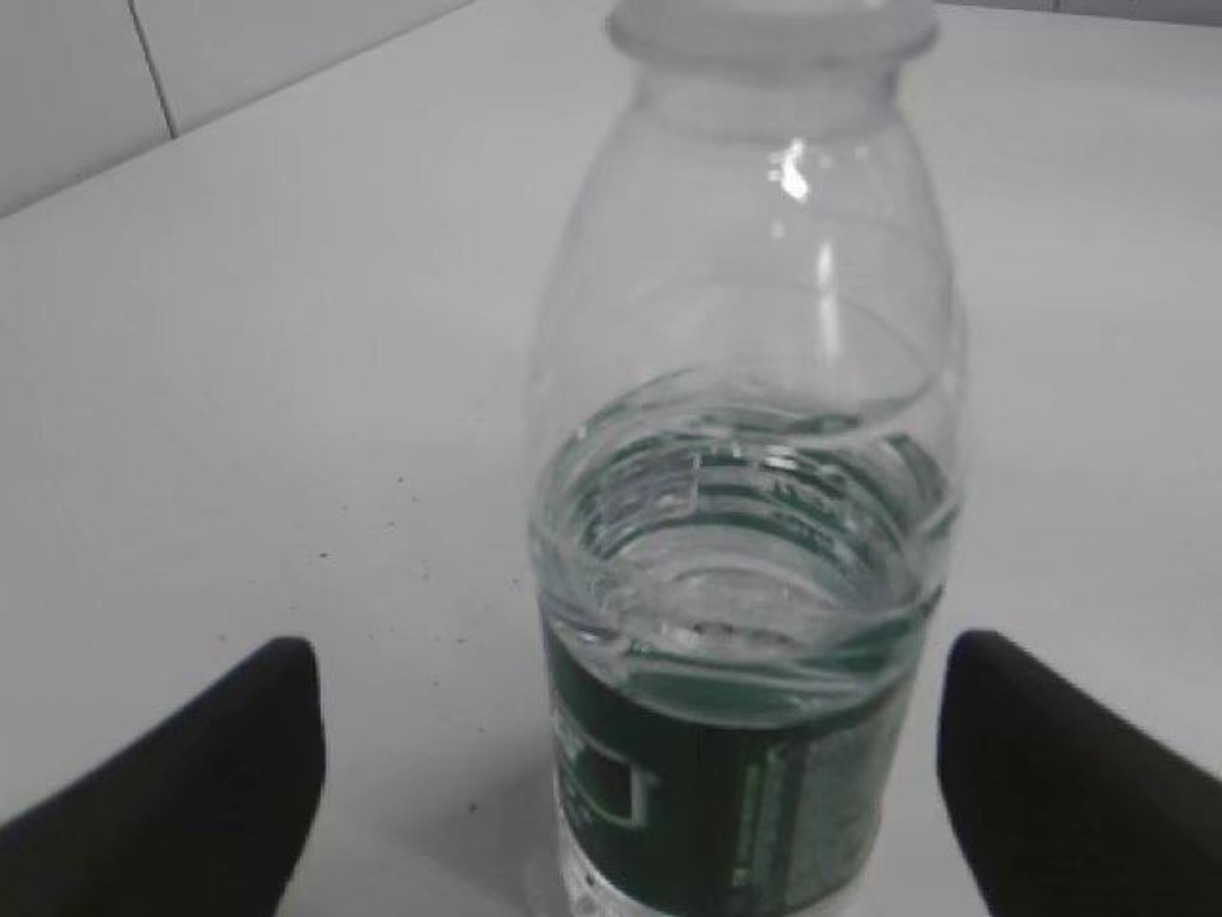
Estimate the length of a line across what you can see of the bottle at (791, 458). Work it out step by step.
True size: about 12.8 cm
Opposite edges: (527, 458), (963, 458)
Size in the image = 963 - 527 = 436 px
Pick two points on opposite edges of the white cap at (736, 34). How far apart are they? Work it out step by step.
True size: about 20.2 cm
Opposite edges: (611, 34), (934, 34)
Size in the image = 934 - 611 = 323 px
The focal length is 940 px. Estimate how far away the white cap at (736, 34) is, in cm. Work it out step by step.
Depth = focal length * true size / size in the image = 940 * 20.2 / 323 = 58.8 cm
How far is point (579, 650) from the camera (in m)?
0.131
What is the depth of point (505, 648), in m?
0.229
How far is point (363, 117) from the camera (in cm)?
51.5
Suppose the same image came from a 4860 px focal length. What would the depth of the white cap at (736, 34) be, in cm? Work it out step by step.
Depth = focal length * true size / size in the image = 4860 * 20.2 / 323 = 303.9 cm
